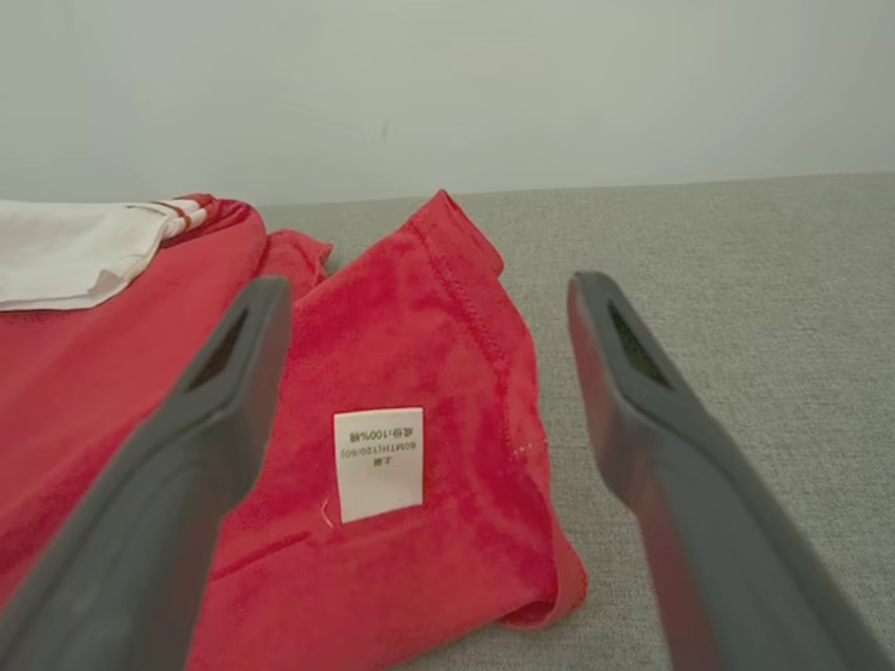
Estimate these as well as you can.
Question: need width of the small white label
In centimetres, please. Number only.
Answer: 2.6

